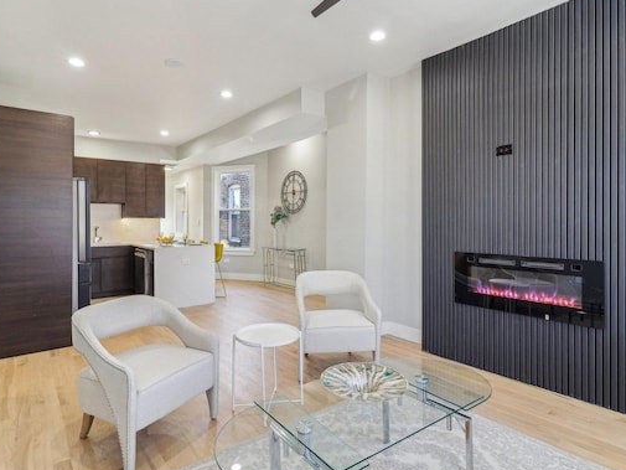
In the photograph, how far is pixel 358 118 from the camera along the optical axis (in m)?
4.18

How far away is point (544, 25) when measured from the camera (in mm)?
2941

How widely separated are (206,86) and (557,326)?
4.07 m

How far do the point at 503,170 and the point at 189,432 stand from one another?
293cm

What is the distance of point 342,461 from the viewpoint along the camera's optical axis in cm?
141

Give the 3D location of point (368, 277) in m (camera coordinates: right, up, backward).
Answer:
(0.57, -0.43, -4.11)

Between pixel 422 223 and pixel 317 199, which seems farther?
pixel 317 199

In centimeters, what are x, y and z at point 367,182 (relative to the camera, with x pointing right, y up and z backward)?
(55, 53, -410)

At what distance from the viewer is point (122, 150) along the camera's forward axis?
23.6 feet

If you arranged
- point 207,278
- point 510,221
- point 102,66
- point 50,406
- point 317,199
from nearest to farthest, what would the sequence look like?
point 50,406
point 510,221
point 102,66
point 207,278
point 317,199

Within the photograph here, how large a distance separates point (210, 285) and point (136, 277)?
143 centimetres

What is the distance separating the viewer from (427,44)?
3.48 meters

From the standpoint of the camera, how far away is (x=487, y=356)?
3.31 m

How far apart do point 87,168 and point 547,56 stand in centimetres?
651

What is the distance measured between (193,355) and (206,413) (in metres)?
0.49

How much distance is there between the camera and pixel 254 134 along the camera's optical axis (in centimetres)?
553

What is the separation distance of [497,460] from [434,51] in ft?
10.5

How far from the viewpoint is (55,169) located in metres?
3.71

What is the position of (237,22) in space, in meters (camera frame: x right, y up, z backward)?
(-0.59, 1.65, -3.07)

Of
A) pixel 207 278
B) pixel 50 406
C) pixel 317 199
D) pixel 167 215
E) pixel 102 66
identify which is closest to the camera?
pixel 50 406

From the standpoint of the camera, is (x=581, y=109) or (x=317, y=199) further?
(x=317, y=199)

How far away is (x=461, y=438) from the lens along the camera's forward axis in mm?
2239

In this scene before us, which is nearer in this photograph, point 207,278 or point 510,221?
point 510,221
